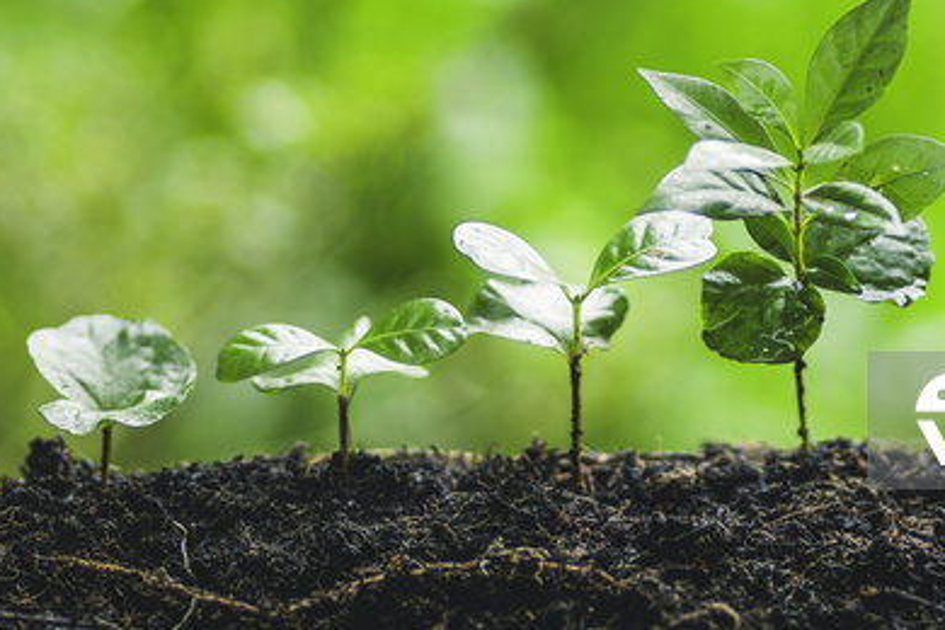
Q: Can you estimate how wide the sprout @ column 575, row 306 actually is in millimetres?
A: 59
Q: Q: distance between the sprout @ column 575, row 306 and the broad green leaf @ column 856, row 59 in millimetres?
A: 85
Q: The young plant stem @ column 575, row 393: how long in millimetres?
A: 45
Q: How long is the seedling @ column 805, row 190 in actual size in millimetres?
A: 102
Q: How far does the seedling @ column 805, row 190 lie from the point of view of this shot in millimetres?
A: 383
